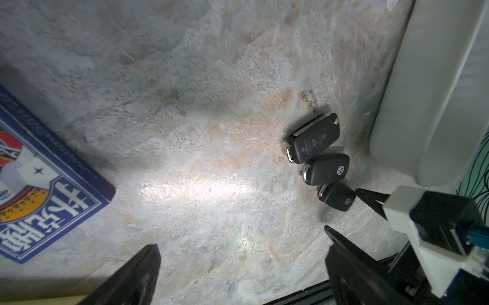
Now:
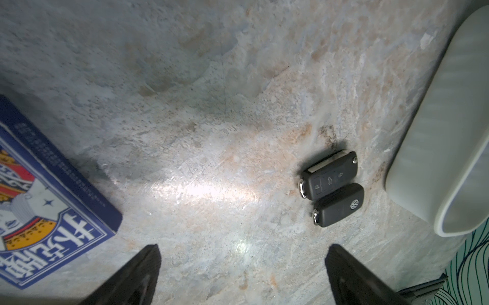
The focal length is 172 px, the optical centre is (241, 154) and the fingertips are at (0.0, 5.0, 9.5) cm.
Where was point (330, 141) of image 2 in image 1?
[311, 106]
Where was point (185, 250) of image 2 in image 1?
[181, 223]
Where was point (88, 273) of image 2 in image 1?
[87, 251]
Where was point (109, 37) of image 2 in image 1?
[82, 5]
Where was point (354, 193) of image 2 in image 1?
[339, 155]
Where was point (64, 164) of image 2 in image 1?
[50, 135]
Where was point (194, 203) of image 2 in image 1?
[185, 174]
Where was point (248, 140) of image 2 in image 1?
[232, 107]
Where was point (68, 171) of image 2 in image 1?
[55, 142]
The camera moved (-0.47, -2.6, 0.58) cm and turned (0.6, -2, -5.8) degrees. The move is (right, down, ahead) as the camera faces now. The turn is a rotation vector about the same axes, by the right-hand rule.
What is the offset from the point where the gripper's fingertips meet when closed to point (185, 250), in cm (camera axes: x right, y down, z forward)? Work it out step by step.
Match in image 1: (181, 223)
Lens distortion: small
Without the rotation = (181, 223) rotated by (-0.6, 2, 5.8) degrees = (181, 218)
Disparity in y = 218 - 250 = -32 px
Pixels from centre = 218 - 154 = 64 px
Depth = (focal length * move down - pixels from centre * move ahead) / disparity = (172 * (-2.6) - 64 * 0.58) / (-32) = (-447.2 - 37.12) / (-32) = -484.32 / (-32) = 15.1 cm
Right of the camera ≈ -5.0 cm
Down from the camera ≈ 7.9 cm
Offset = (right, down, depth) - fingertips = (-5.0, 7.9, 15.1) - (0.0, 5.0, 9.5) = (-5.0, 2.9, 5.6) cm
Between the fingers? no
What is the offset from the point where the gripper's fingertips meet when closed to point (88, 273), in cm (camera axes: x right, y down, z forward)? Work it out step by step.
Match in image 1: (87, 251)
Lens distortion: small
Without the rotation = (87, 251) rotated by (-0.6, 2, 5.8) degrees = (88, 235)
Disparity in y = 235 - 273 = -38 px
Pixels from centre = 235 - 154 = 81 px
Depth = (focal length * move down - pixels from centre * move ahead) / disparity = (172 * (-2.6) - 81 * 0.58) / (-38) = (-447.2 - 46.98) / (-38) = -494.18 / (-38) = 13.0 cm
Right of the camera ≈ -11.7 cm
Down from the camera ≈ 8.5 cm
Offset = (right, down, depth) - fingertips = (-11.7, 8.5, 13.0) - (0.0, 5.0, 9.5) = (-11.7, 3.5, 3.5) cm
Between the fingers? no
